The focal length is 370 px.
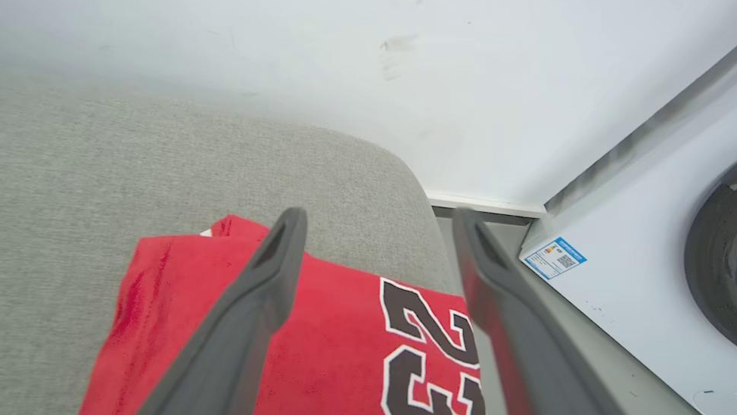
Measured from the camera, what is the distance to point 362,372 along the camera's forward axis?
0.200 meters

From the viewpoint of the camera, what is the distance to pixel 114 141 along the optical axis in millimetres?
265

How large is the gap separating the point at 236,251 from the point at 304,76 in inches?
13.03

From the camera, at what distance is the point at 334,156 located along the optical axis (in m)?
0.351

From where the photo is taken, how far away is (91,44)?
41.8 cm

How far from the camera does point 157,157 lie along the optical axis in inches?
10.66

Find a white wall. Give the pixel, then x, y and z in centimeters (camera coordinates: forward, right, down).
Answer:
(271, 28), at (42.9, -11.5, -21.1)

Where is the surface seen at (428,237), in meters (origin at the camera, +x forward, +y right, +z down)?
(0.337, 0.054, 0.026)

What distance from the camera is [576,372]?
2.54 inches

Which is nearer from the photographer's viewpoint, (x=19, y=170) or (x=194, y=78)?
(x=19, y=170)

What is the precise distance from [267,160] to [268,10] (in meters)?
0.211

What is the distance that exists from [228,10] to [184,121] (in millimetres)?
183

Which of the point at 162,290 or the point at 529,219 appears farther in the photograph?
the point at 529,219

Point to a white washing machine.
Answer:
(725, 269)

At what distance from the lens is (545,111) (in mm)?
589

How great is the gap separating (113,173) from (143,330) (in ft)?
0.414

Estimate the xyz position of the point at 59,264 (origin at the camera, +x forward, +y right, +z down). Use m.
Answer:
(0.203, -0.171, 0.032)

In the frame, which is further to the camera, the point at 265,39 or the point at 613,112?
the point at 613,112

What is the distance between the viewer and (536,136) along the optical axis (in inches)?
24.96

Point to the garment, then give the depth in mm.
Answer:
(346,352), 204 mm
